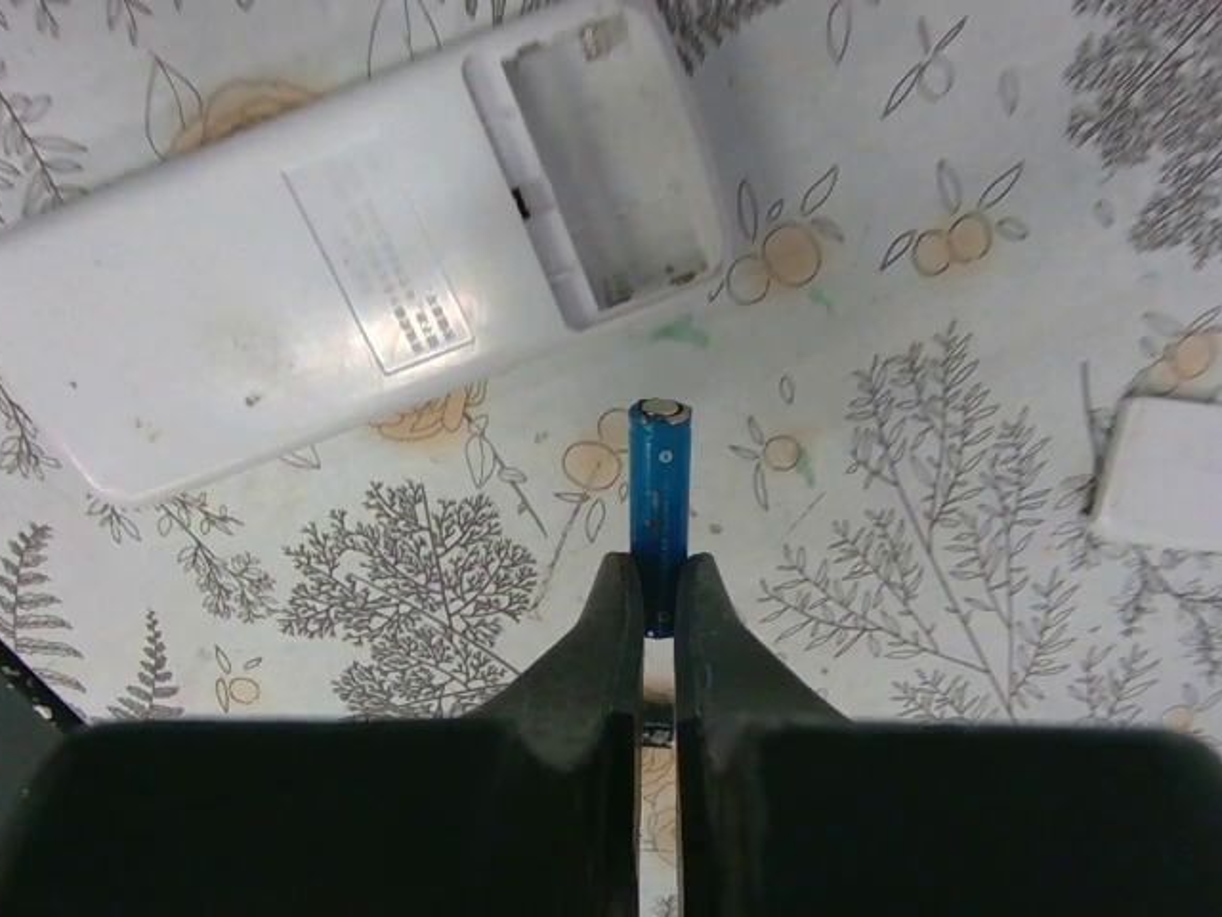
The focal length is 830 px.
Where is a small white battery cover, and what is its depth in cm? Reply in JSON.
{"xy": [1207, 459], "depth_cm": 18.7}
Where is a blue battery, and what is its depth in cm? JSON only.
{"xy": [661, 419], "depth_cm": 12.8}
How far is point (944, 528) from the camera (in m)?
0.195
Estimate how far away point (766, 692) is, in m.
0.084
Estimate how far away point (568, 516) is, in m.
0.186
